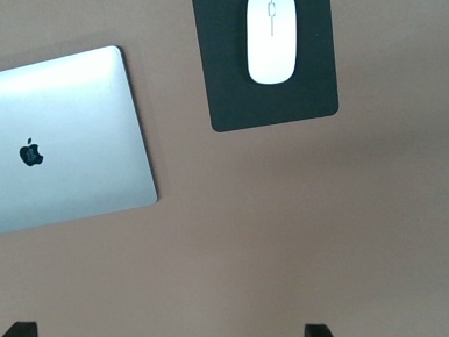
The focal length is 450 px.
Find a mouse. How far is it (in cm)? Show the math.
Pixel: (271, 6)
Endpoints: (247, 34), (296, 34)
Apparent span = 296 - 247 = 49 px
True span: about 5.8 cm
Distance = focal length * true span / apparent span = 450 * 5.8 / 49 = 53.3 cm
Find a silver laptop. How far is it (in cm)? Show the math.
Pixel: (30, 145)
Endpoints: (9, 71), (45, 223)
Apparent span = sqrt((45 - 9)^2 + (223 - 71)^2) = 156 px
True span: about 21.0 cm
Distance = focal length * true span / apparent span = 450 * 21.0 / 156 = 60.6 cm
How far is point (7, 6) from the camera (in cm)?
55.6
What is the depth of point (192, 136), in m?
0.597
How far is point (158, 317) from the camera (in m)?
0.677
